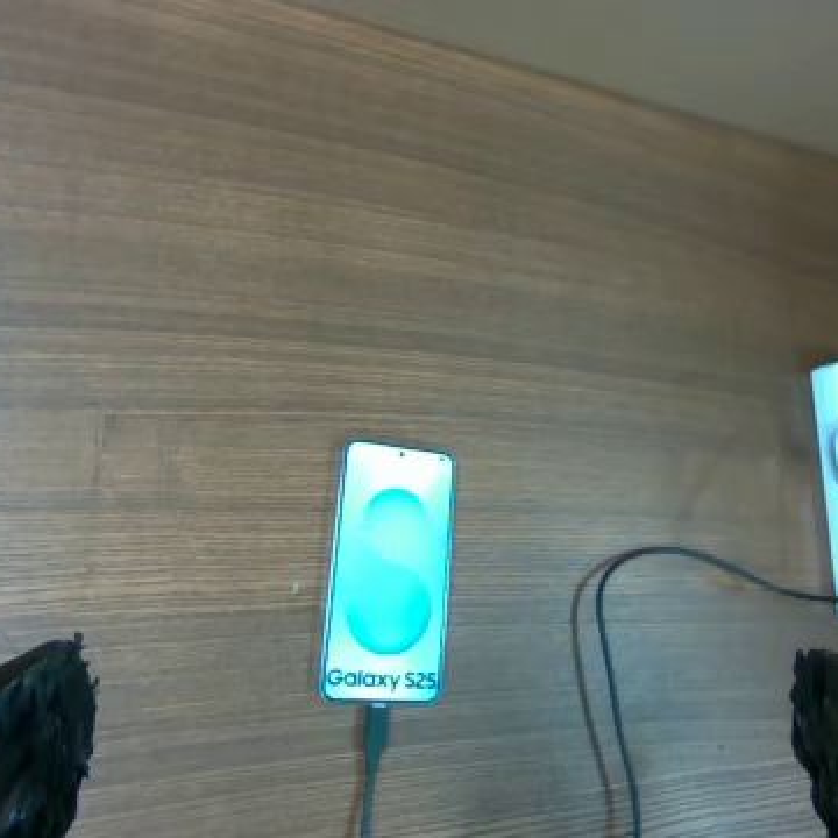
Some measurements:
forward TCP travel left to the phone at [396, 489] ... 31.3 cm
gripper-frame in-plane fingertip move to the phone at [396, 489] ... left: 3.6 cm, then down: 16.2 cm
